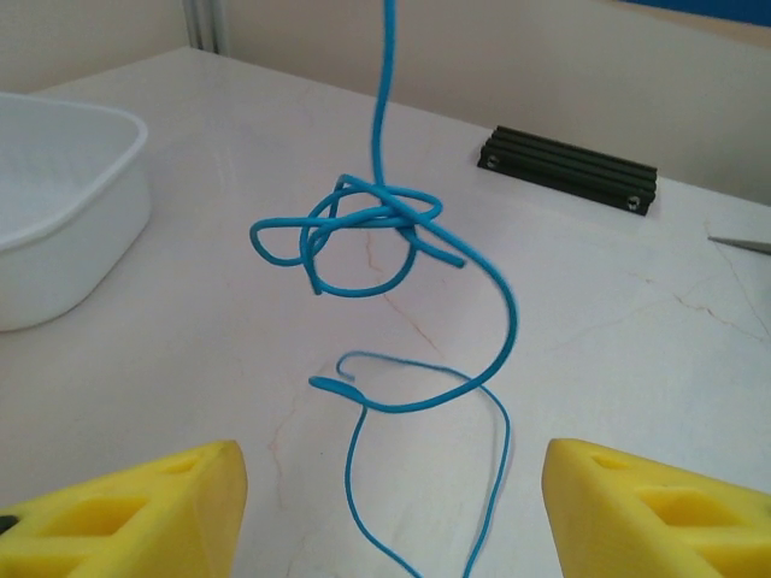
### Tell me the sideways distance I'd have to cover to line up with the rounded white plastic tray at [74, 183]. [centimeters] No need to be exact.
23 cm to the left

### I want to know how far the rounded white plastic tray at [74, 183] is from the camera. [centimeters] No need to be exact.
34 cm

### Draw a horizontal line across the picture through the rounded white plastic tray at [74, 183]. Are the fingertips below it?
yes

